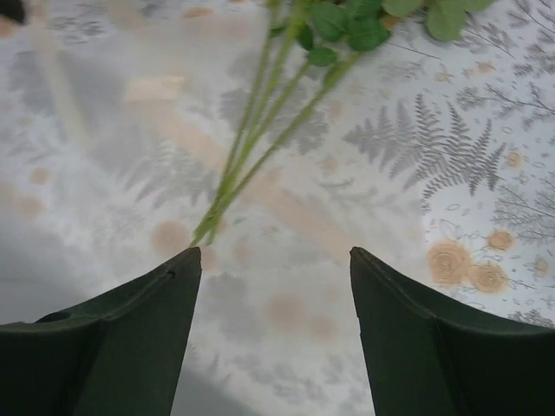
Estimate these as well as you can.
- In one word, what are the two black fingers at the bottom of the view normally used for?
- Gripping
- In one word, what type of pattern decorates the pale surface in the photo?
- Botanical
- Find the distance between the stems located at 247,149 and point 129,45.
- 18.3 cm
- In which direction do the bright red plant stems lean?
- The stems are green, not red.
- What's the distance to point 132,148 from the camera position?
- 37.8 cm
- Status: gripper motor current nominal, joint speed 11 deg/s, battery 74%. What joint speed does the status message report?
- 11 deg/s
